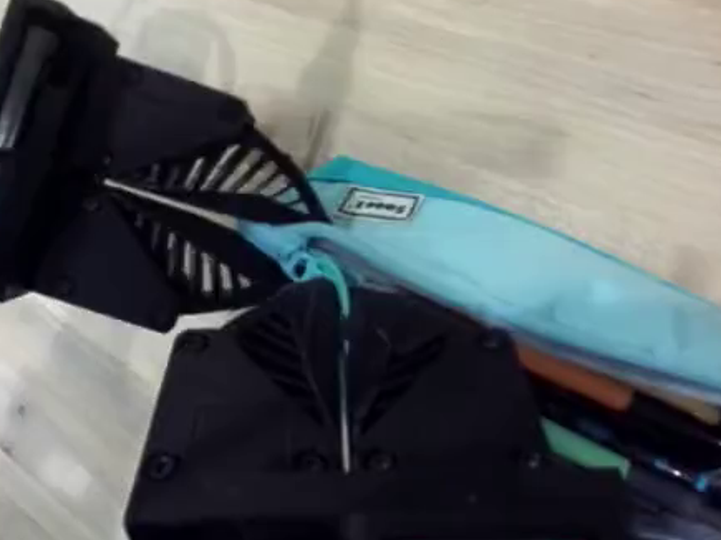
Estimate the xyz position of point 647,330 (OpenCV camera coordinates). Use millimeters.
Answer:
(88, 18, 189)

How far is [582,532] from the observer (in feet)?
0.318

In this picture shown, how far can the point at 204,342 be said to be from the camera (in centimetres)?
14.3

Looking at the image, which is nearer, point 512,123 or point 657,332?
point 657,332

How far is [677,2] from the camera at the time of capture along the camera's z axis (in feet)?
0.898

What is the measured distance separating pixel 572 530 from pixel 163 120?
0.173 metres

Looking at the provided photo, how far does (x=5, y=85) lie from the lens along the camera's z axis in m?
0.185

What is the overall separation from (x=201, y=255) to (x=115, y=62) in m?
0.072

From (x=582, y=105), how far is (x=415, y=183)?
0.284 feet

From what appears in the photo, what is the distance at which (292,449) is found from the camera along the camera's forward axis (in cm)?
11.3

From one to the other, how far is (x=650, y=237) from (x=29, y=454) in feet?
1.207

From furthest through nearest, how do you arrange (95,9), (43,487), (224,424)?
(95,9) → (43,487) → (224,424)

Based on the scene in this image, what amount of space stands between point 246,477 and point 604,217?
0.219 metres

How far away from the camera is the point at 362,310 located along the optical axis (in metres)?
0.157

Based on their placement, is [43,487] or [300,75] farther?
[43,487]

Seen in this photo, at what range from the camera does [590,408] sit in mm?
235

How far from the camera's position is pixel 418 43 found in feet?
1.031

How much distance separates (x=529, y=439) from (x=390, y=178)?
0.183 m

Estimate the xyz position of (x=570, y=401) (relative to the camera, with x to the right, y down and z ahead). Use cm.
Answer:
(8.1, 5.1, 23.8)

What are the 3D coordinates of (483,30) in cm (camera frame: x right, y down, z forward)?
(6.1, -12.0, 30.3)

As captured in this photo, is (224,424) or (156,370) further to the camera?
(156,370)

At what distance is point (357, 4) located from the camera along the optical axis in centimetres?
33.0

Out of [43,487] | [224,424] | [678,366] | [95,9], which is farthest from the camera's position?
[95,9]
